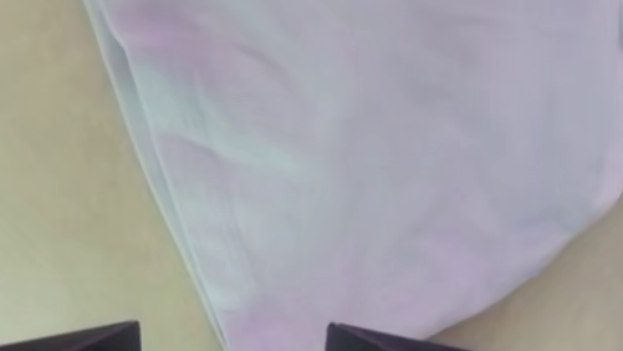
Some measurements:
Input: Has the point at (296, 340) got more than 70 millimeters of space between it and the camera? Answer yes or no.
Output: Yes
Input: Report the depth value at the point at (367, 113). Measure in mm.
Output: 160 millimeters
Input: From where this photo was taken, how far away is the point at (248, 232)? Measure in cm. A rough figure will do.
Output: 15 centimeters
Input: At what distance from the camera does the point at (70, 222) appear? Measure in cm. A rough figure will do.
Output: 13 centimeters
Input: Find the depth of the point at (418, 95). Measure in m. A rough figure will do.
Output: 0.17 meters
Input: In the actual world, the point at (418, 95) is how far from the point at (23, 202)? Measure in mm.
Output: 154 millimeters
